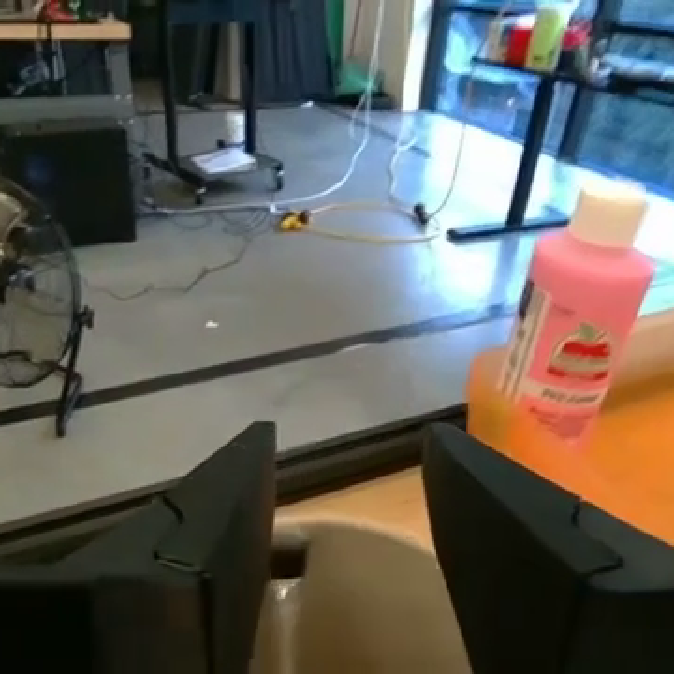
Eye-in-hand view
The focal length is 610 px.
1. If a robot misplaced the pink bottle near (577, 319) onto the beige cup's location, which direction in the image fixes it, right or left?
right
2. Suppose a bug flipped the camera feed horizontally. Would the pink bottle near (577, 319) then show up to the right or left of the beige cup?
left
